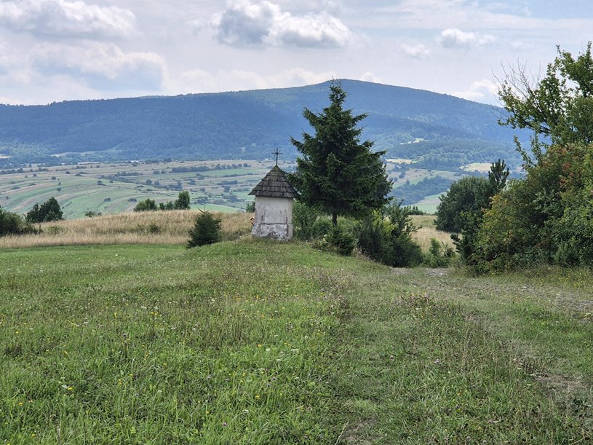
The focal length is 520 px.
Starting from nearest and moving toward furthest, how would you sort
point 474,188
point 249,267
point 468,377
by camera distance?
1. point 468,377
2. point 249,267
3. point 474,188

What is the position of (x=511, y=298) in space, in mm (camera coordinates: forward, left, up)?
(12530, -5143, -1833)

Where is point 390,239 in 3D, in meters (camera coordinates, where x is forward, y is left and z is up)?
(37.76, -6.77, -1.28)

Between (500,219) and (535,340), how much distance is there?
1507cm

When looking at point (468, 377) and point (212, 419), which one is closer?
point (212, 419)

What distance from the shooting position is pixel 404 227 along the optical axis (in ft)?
143

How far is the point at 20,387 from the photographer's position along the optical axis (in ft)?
18.9

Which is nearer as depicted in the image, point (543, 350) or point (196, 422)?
point (196, 422)

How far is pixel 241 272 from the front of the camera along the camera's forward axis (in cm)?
1644

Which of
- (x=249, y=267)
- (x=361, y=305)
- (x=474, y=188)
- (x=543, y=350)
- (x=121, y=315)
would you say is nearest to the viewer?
(x=543, y=350)

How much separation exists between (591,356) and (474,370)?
6.73 ft

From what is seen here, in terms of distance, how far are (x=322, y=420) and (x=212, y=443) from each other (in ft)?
4.09

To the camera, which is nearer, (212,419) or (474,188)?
(212,419)

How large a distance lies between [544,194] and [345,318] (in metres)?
14.7

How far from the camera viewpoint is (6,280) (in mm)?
15149

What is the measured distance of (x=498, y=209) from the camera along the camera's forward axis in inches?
907

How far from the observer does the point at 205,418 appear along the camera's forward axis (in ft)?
16.8

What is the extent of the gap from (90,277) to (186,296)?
5.55 metres

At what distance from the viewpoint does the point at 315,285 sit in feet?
46.9

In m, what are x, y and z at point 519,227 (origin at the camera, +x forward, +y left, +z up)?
(21.63, -9.13, -0.22)

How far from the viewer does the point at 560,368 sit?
7005 mm

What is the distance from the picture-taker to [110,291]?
41.9 feet

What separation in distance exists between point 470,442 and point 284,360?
2.72 metres
